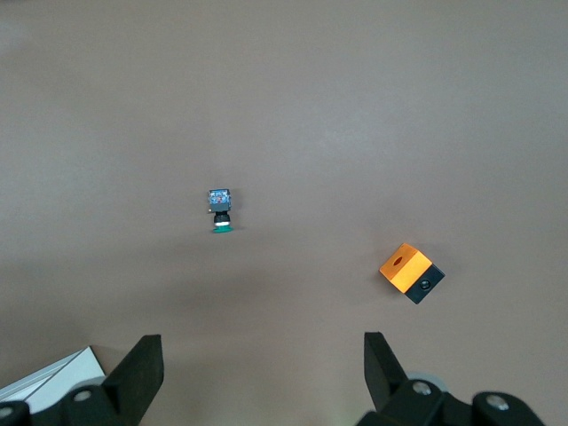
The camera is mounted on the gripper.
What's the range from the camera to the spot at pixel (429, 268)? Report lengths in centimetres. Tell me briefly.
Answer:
Its depth is about 57.7cm.
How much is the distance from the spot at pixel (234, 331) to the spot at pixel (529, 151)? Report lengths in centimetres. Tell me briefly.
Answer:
Around 64.9cm.
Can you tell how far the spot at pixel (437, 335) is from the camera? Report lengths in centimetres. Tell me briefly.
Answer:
Close to 66.9cm.
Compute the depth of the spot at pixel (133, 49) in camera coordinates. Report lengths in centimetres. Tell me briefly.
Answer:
Roughly 61.1cm.
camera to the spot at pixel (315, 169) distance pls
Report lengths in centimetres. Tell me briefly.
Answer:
63.3cm.
